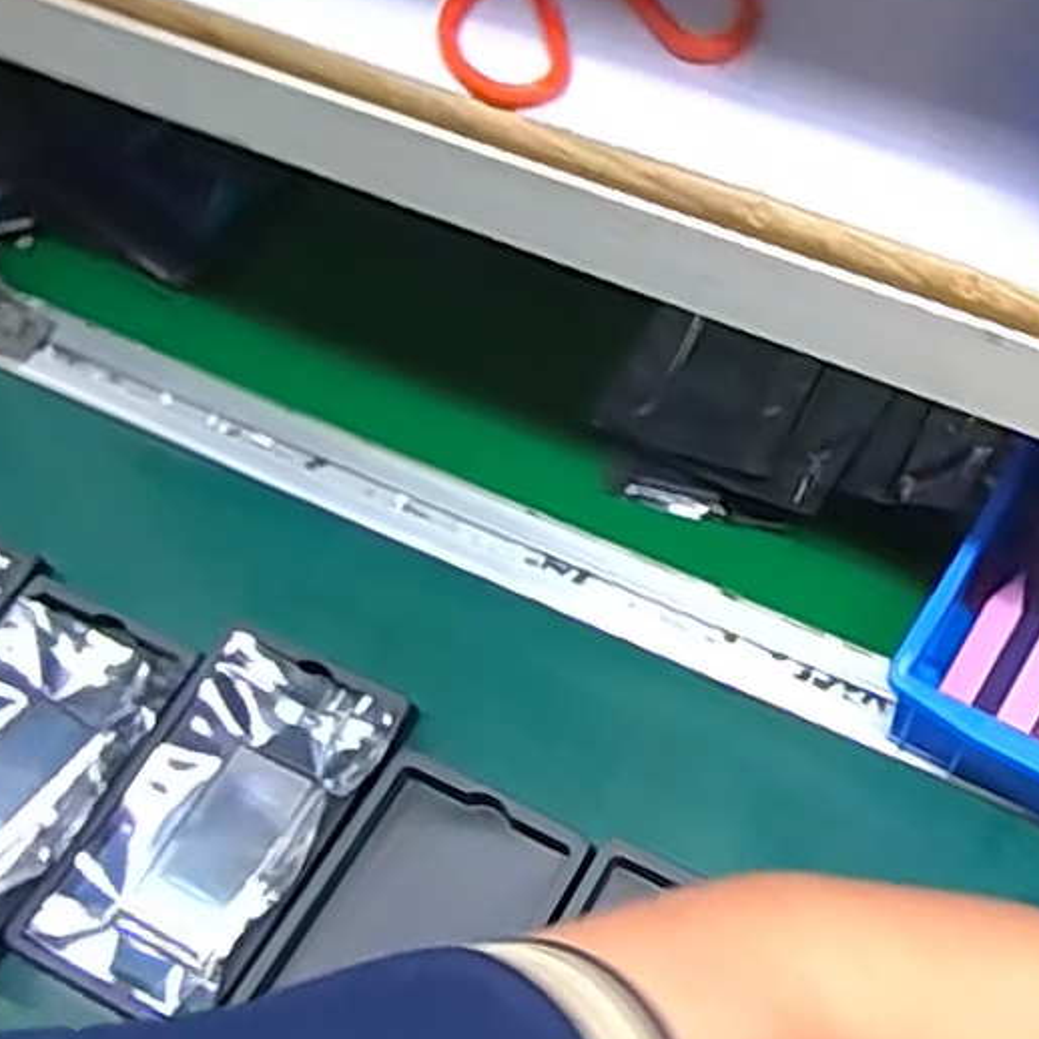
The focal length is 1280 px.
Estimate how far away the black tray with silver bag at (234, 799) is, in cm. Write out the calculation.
Endpoints: (330, 666), (96, 996)
Actual size ≈ 16.5 cm
Size in the image = √((330 − 96)² + (996 − 666)²) = 405 px
Depth = focal length × actual size / size in the image = 1280 × 16.5 / 405 = 52.1 cm
